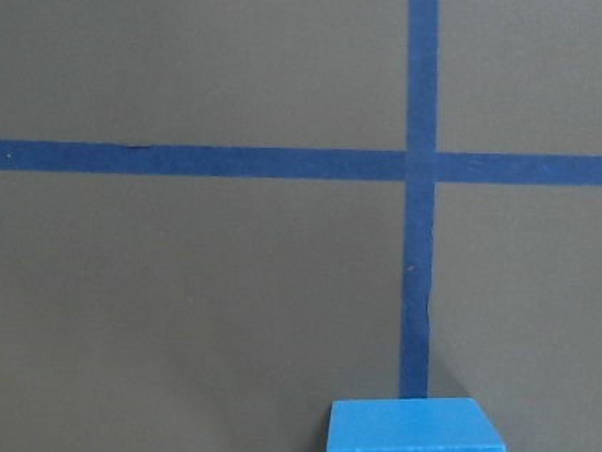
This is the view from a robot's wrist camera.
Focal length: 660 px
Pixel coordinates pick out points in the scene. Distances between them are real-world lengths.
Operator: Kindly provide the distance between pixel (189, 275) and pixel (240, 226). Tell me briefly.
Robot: Approximately 24mm.
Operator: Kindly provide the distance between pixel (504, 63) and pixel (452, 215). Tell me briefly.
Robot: Approximately 53mm.
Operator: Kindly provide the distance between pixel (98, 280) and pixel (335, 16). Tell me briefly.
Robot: Approximately 118mm.
